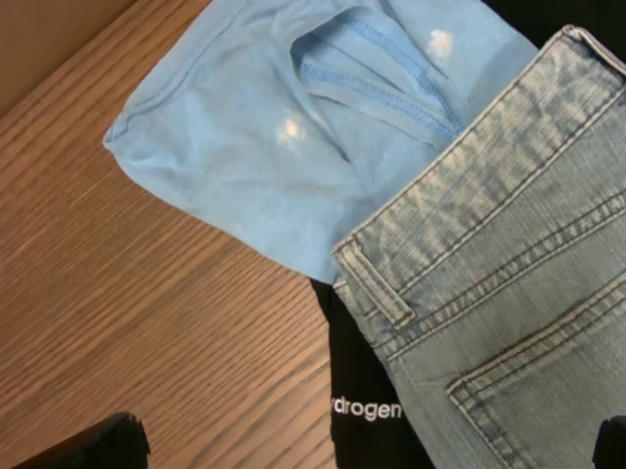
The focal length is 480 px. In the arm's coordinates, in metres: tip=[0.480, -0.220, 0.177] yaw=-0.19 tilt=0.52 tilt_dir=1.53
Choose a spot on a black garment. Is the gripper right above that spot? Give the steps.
Black garment: pixel (376, 440)
Where the gripper would land: (395, 360)
Offset right in the image ≈ -0.011 m
Offset up in the image ≈ -0.044 m
Image right, in the arm's axes = (cos(yaw), sin(yaw)) = (cos(-0.19), sin(-0.19)) = (0.982, -0.189)
Image up, in the arm's axes = (-sin(yaw), cos(yaw)) = (0.189, 0.982)
Move = offset right · image right + offset up · image up = -0.011 · (0.982, -0.189) + (-0.044) · (0.189, 0.982) = (-0.019, -0.041) m
New position = tip + move = (0.480, -0.220) + (-0.019, -0.041) = (0.461, -0.261) m
Length of the move = √((-0.019)² + (-0.041)²) = 0.045 m
Lined up (within 0.02 m)? 0.045 ≥ 0.02, so no
